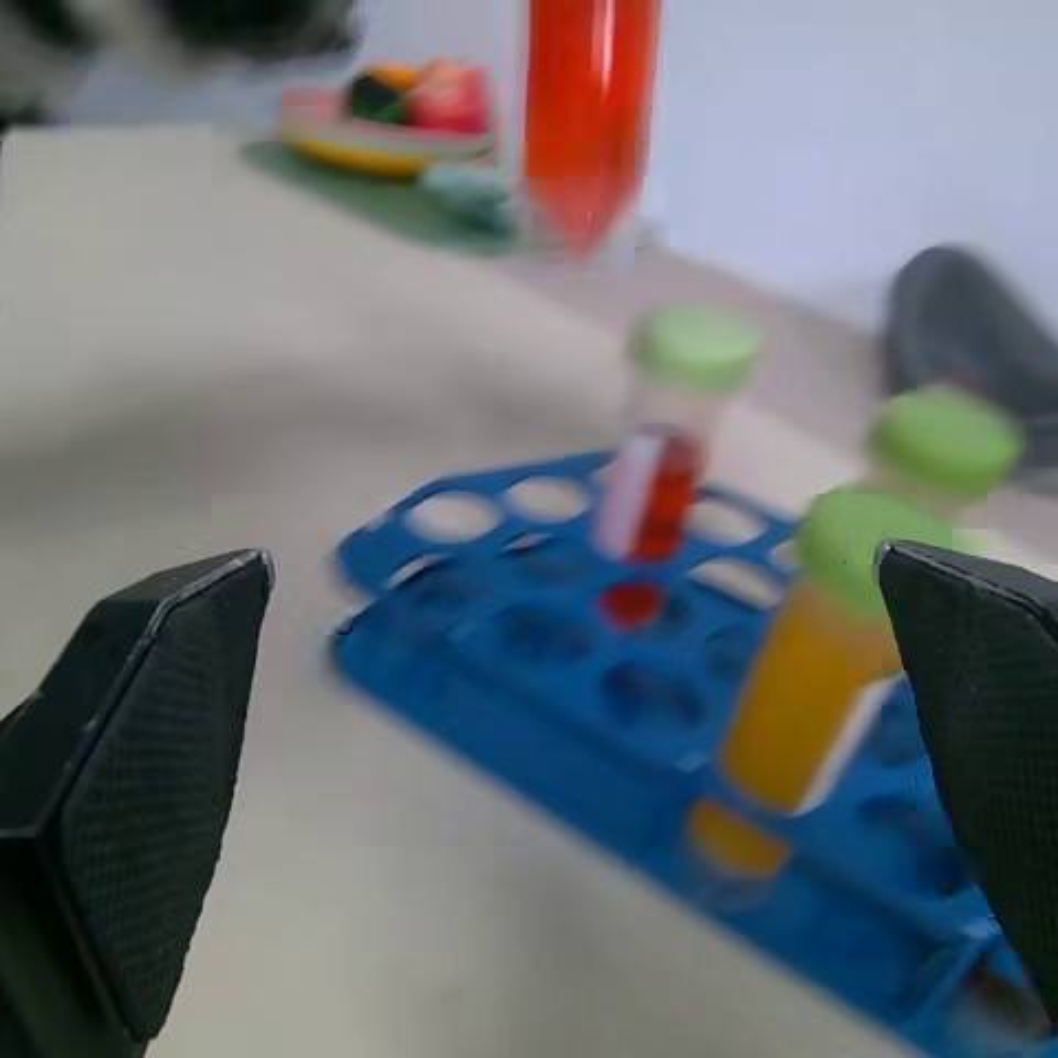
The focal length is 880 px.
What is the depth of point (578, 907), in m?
0.222
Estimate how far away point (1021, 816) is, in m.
0.072
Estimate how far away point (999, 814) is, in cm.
7.6
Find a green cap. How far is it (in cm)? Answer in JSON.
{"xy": [686, 347], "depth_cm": 23.8}
